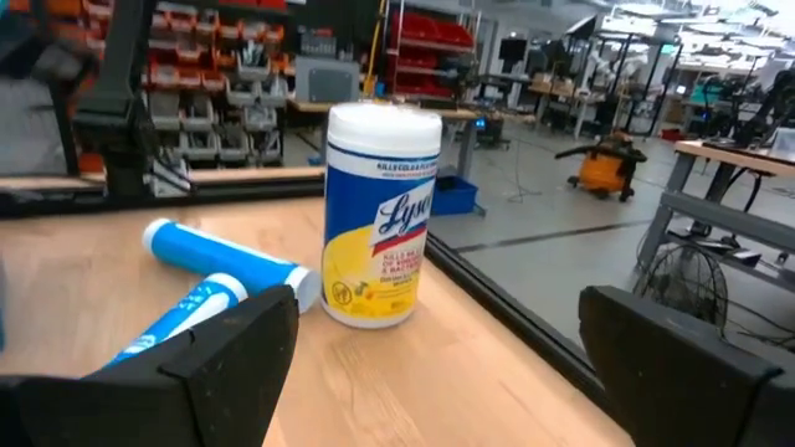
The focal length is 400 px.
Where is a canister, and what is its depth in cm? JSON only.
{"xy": [379, 216], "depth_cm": 35.4}
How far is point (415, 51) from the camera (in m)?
4.508
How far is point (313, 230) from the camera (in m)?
0.602
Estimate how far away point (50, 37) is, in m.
0.330
